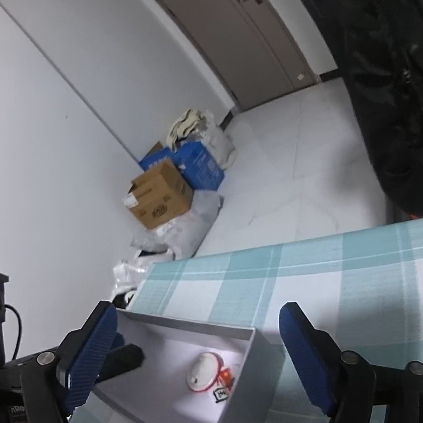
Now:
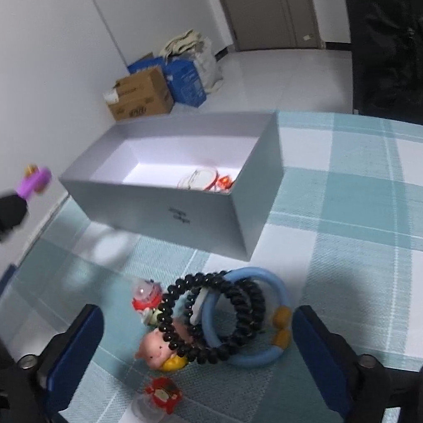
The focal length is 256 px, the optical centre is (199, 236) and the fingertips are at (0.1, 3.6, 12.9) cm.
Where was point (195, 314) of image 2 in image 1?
out of view
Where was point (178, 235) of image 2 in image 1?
out of view
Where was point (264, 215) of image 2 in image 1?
[261, 416]
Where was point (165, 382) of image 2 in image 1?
out of view
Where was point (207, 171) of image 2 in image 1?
[211, 359]
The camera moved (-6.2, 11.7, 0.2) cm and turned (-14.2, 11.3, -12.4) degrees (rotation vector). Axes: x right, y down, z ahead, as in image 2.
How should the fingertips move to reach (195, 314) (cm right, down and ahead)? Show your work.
Match in image 1: out of view, so can't triangulate
Estimated depth ≈ 13.9 cm
Right of the camera ≈ -0.2 cm
Down from the camera ≈ 4.4 cm
From the fingertips = (right, down, depth) − fingertips = (-0.2, 4.4, 13.9) − (0.1, 3.6, 12.9) = (-0.3, 0.8, 1.0) cm
Between the fingers? maybe
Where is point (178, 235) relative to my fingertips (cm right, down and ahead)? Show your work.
Match in image 1: out of view, so can't triangulate
Estimated depth ≈ 18.9 cm
Right of the camera = (x − centre x) × depth / focal length = (178 − 199) × 18.9 / 256 = -1.6 cm
Down from the camera = (y − centre y) × depth / focal length = (235 − 236) × 18.9 / 256 = -0.1 cm
From the fingertips = (right, down, depth) − fingertips = (-1.6, -0.1, 18.9) − (0.1, 3.6, 12.9) = (-1.7, -3.7, 6.0) cm
Between the fingers? no
